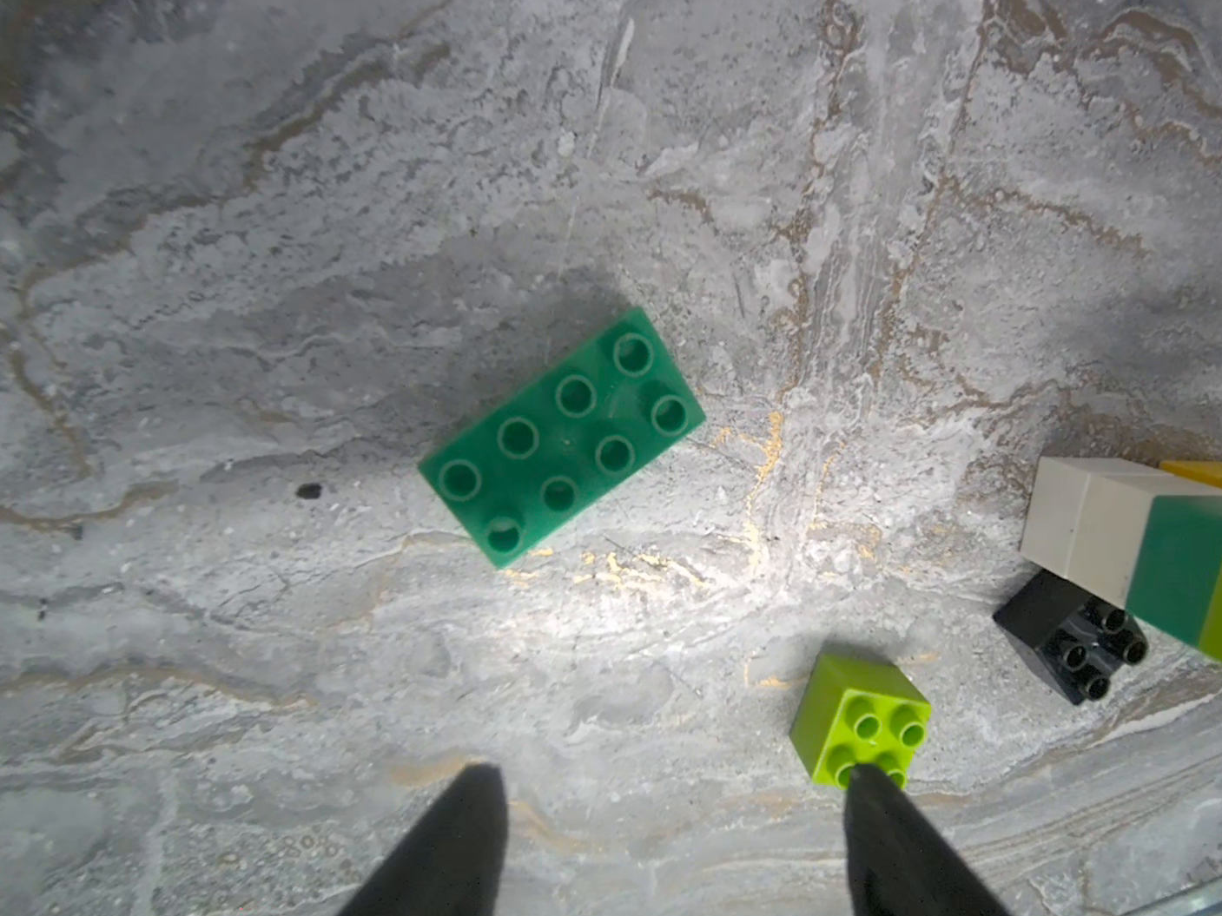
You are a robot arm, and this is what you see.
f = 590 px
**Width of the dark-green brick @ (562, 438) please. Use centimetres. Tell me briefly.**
Maybe 3.1 centimetres.

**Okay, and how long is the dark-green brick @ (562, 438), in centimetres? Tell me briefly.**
6.2 centimetres.

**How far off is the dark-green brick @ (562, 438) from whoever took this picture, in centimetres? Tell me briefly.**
It's about 14.0 centimetres away.

